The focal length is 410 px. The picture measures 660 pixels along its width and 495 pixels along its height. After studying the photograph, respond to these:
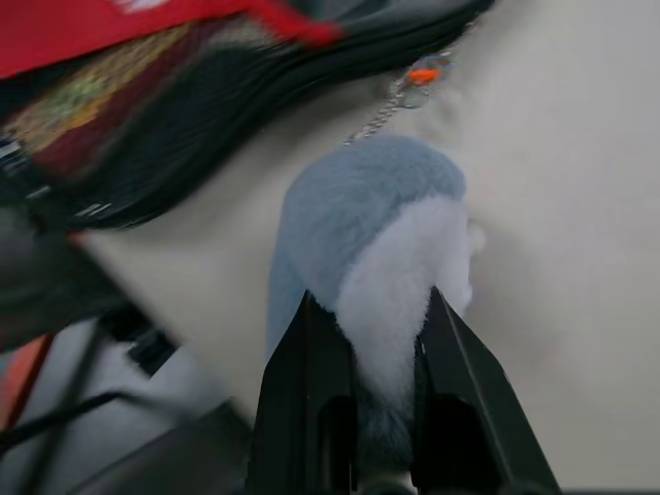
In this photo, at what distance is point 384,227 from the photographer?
6.8cm

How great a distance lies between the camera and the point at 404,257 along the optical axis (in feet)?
0.224

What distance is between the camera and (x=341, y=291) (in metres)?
0.066

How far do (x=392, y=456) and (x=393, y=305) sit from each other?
0.024 m

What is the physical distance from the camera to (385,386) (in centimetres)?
6.3

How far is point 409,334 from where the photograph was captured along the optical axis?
6.5 centimetres

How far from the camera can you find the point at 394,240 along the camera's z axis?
2.67 inches

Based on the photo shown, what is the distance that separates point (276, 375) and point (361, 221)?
28mm

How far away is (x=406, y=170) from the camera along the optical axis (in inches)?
3.02

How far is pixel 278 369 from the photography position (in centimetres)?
6.1

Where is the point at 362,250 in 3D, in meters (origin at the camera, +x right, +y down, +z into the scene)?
(0.006, 0.000, 0.067)

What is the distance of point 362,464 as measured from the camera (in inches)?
2.51

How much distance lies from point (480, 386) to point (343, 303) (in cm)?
2.4

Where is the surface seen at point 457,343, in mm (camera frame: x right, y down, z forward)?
(20, 15, 63)

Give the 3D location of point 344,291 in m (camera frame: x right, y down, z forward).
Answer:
(0.003, 0.007, 0.066)
